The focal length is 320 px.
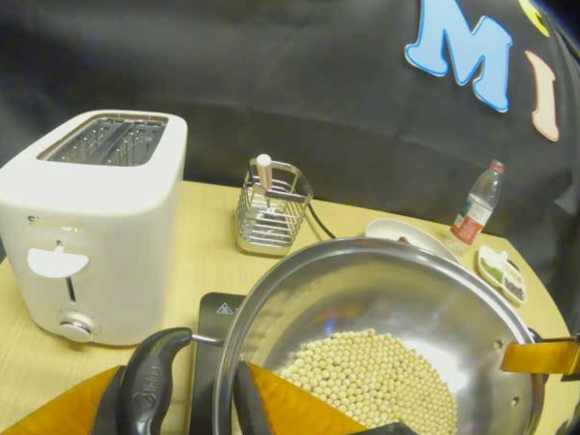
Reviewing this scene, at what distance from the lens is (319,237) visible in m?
0.511

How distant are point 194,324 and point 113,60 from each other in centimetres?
44.5

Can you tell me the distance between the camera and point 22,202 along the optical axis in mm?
121

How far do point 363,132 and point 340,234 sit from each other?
0.232 meters

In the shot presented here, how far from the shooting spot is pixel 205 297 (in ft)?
0.842

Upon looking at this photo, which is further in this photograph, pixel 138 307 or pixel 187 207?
pixel 187 207

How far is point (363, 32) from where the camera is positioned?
471mm

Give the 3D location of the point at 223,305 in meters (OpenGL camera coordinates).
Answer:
(-0.055, -0.087, -0.254)

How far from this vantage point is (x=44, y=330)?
0.653 ft

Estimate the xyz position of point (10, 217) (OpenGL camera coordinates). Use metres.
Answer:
(-0.155, 0.003, -0.122)

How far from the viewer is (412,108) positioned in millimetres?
581

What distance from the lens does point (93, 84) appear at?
376 mm

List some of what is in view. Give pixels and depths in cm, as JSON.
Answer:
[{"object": "pot", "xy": [380, 348], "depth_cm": 24.3}, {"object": "cooktop", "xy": [215, 319], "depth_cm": 23.9}]

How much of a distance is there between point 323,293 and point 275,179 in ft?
0.832

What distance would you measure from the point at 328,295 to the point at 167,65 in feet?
1.422

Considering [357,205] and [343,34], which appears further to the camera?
[357,205]

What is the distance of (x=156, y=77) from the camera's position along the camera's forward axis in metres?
0.413

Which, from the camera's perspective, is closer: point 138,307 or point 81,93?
point 138,307
